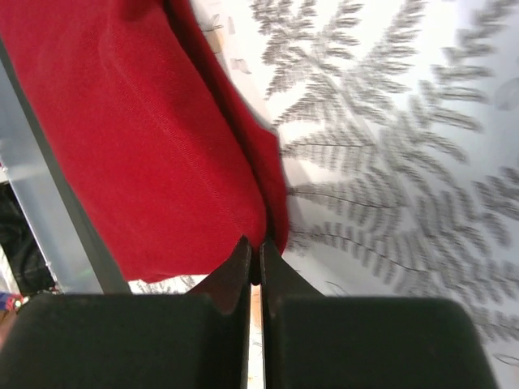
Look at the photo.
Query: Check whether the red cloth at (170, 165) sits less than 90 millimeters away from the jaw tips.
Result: Yes.
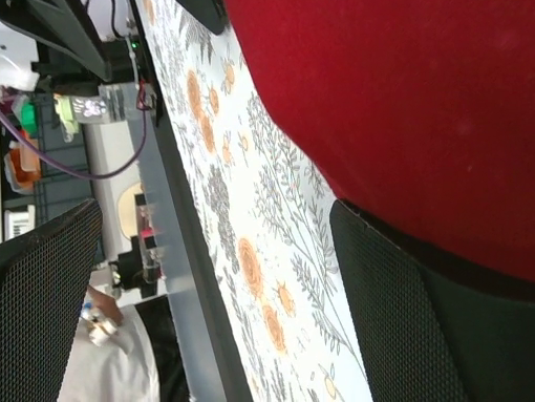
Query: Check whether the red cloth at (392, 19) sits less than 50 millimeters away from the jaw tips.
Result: No.
